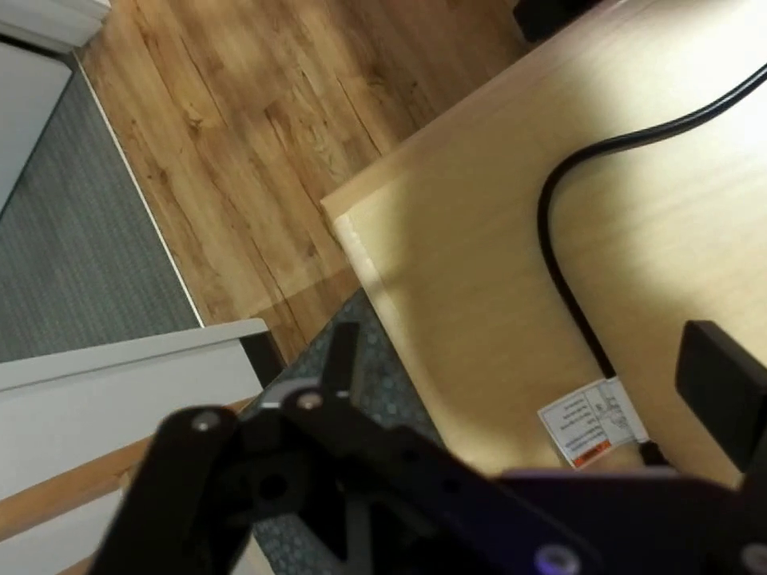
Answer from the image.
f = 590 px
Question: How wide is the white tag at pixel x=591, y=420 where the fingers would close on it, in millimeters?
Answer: 59 millimeters, roughly.

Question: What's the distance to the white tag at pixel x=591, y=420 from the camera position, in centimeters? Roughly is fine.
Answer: I'd estimate 40 centimeters.

